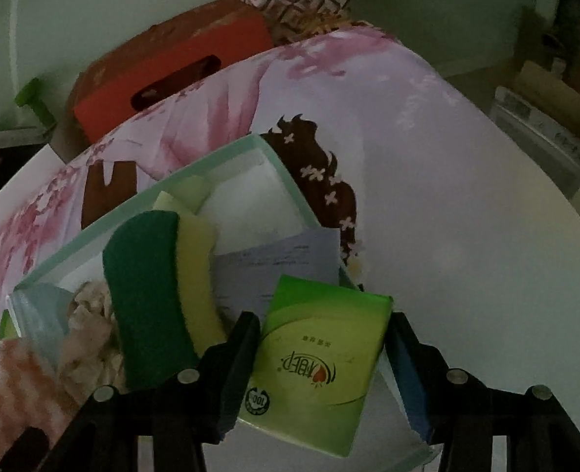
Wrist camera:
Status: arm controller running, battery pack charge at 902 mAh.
<question>Give an estimate of the distance between the spot at pixel (279,258) and point (355,454). Report lengths in inches.</question>
<answer>Just about 4.4 in.</answer>
<question>depth from camera for point (537,229)
Report lengths in inches.</question>
<answer>Point (537,229) sits about 6.6 in away.</answer>
<question>What's the spatial distance between point (344,33) and point (533,229), in inches?</question>
<answer>Somewhere around 13.5 in.</answer>
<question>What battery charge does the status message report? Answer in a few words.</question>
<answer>902 mAh</answer>
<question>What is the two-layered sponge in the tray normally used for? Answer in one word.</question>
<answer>Cleaning</answer>
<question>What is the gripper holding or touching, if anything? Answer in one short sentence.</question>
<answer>It is holding a green packet between its black fingers.</answer>
<question>depth of point (469,305)
Report lengths in inches.</question>
<answer>Roughly 6.0 in from the viewpoint.</answer>
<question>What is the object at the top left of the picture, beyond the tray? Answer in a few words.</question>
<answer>An orange-red box</answer>
